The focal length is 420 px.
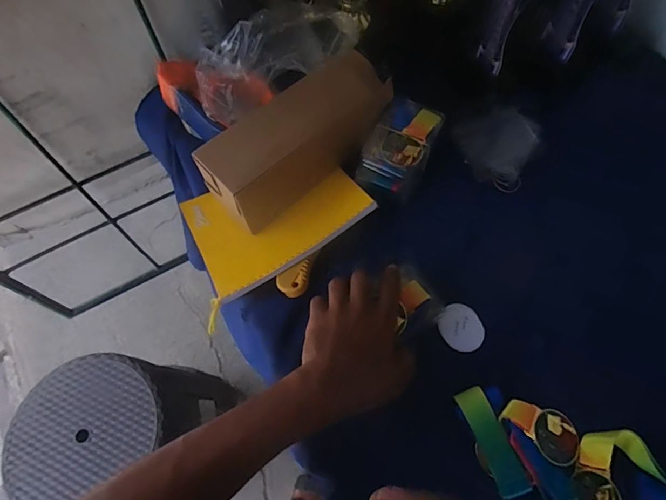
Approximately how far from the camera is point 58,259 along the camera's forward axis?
1.401 metres

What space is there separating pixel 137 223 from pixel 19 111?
97.7 cm

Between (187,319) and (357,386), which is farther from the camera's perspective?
(187,319)

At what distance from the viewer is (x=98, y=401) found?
80.6cm

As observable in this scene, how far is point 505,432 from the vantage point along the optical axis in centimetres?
39.8

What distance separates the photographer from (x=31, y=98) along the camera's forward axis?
22.06 inches

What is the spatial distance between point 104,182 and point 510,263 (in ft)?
2.207

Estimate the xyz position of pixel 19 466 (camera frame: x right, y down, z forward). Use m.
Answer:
(-0.569, 0.392, 0.757)

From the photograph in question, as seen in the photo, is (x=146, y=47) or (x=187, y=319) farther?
(x=187, y=319)

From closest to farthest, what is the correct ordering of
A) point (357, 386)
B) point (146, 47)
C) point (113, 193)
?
point (357, 386)
point (146, 47)
point (113, 193)

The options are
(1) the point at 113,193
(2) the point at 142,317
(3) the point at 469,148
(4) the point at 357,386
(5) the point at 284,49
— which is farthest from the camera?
(2) the point at 142,317

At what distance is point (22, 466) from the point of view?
0.757 m

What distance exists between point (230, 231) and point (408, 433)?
0.301 meters

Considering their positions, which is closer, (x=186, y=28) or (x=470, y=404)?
(x=470, y=404)

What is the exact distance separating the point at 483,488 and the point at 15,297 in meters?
1.663

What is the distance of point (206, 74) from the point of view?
440mm

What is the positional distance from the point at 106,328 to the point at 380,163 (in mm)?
1280

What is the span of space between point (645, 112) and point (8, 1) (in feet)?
2.642

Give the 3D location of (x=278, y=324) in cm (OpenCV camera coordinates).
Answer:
(-6.0, 8.2, 45.9)

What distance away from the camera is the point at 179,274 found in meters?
1.480

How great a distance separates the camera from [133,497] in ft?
1.016

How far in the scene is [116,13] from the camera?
0.533 m

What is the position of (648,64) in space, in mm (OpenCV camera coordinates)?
(431, -253, 570)
